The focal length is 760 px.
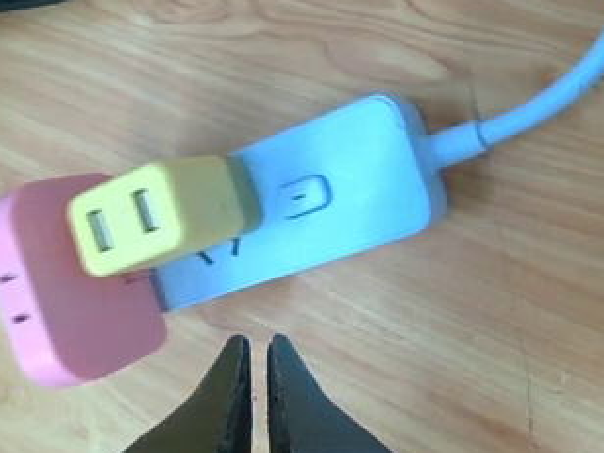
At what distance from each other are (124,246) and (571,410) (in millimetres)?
148

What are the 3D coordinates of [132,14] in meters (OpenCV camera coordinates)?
(-0.065, -0.081, 0.292)

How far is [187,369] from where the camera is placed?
302mm

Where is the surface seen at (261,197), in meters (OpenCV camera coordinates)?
(-0.013, -0.009, 0.246)

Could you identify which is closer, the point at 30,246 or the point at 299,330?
the point at 30,246

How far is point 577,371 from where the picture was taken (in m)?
0.240

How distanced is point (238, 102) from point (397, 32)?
6.3cm

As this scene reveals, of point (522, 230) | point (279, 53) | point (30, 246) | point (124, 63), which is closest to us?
point (30, 246)

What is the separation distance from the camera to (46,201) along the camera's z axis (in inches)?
8.95

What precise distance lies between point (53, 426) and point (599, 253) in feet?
0.796

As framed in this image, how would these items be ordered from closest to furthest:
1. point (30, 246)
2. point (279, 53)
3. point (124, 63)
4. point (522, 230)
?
point (30, 246)
point (522, 230)
point (279, 53)
point (124, 63)

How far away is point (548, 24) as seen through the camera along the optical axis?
0.231m

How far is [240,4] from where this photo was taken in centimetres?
27.3

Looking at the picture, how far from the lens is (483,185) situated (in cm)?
24.5

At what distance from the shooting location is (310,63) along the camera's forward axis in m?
0.264

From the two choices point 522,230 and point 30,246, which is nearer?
point 30,246

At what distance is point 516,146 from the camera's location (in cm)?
23.9

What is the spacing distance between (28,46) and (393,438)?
21.5 cm

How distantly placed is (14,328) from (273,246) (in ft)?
0.275

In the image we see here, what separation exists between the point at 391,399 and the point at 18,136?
0.192 metres

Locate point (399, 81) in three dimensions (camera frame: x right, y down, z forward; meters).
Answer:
(0.031, -0.047, 0.252)

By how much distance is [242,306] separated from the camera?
28.8cm

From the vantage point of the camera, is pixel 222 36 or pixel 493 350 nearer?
pixel 493 350
